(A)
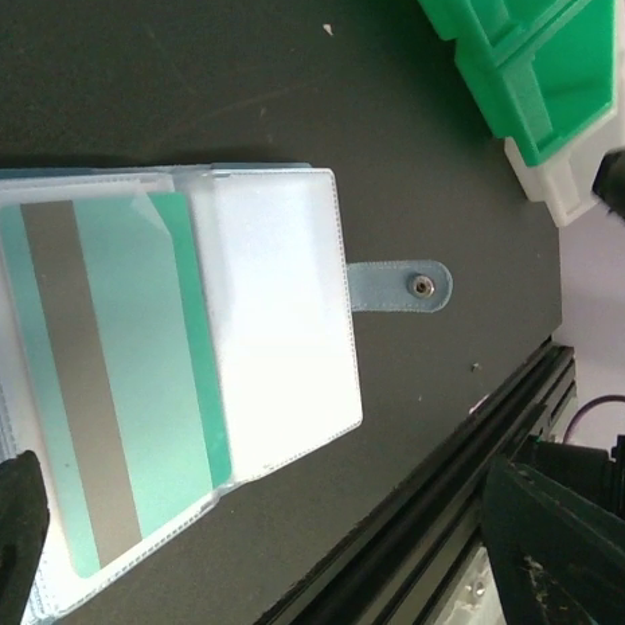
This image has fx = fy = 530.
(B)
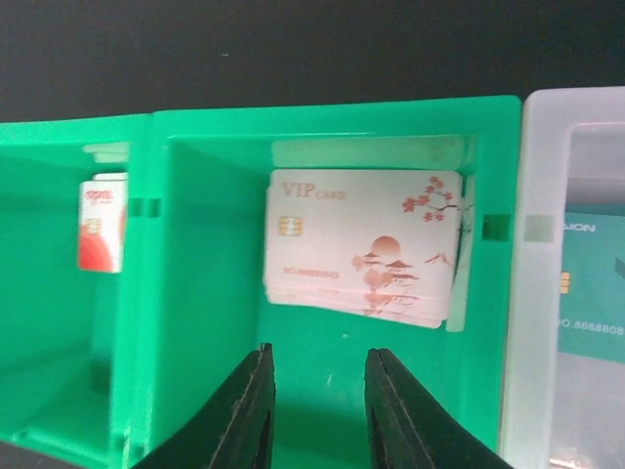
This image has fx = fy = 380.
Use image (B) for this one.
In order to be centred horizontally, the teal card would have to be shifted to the left.
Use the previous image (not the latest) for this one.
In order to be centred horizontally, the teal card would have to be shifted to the right.
